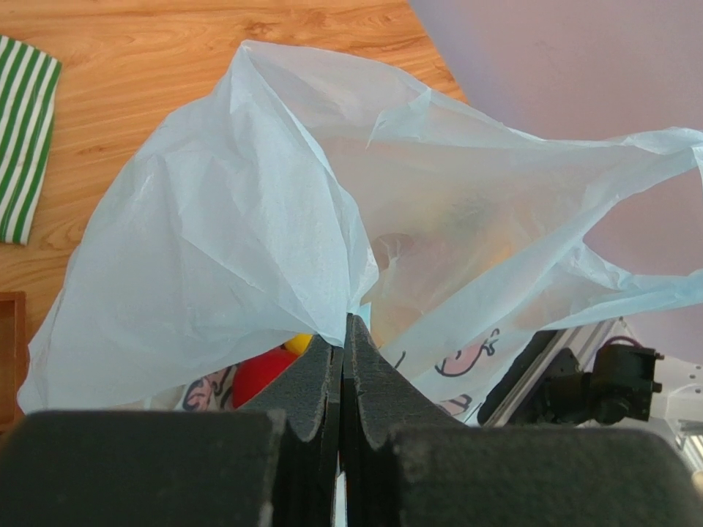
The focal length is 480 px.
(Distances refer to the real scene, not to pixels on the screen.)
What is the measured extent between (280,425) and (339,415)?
0.054 metres

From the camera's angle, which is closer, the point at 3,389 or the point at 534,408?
the point at 3,389

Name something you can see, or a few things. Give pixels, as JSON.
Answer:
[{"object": "plastic bag", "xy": [311, 220]}]

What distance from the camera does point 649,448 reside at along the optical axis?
34mm

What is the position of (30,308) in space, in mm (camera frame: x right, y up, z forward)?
(-251, -35, 365)

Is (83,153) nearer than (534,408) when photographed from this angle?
Yes

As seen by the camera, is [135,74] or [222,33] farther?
[222,33]

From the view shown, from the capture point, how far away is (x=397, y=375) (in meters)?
0.100

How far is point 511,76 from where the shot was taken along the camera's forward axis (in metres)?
0.817

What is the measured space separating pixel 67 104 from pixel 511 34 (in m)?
0.680

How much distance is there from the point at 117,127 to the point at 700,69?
0.745 m

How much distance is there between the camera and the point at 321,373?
3.91 inches

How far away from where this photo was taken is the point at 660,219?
766 mm

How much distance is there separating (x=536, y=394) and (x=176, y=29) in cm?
65.5

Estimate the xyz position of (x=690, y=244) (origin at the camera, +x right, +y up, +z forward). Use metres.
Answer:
(0.537, 0.029, 0.752)

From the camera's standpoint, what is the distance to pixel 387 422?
0.246ft

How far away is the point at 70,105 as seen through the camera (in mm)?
438

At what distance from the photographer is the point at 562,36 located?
0.748m
